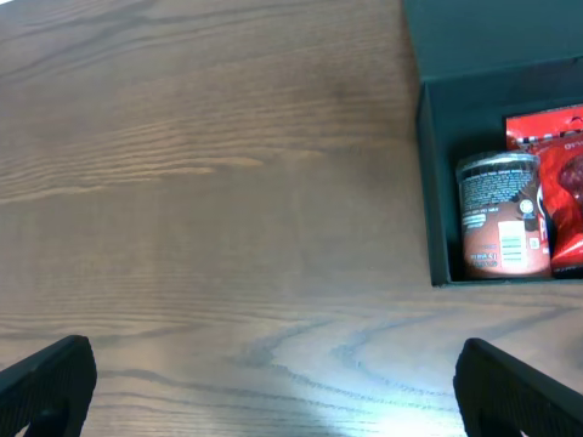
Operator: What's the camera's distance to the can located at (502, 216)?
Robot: 32.8 centimetres.
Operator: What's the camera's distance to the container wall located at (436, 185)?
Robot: 34.9 centimetres.
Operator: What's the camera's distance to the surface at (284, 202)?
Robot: 45.0 centimetres.
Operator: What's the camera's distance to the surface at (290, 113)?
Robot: 46.7 centimetres.
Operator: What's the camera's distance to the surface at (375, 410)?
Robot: 38.9 centimetres.
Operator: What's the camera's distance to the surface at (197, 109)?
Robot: 49.9 centimetres.
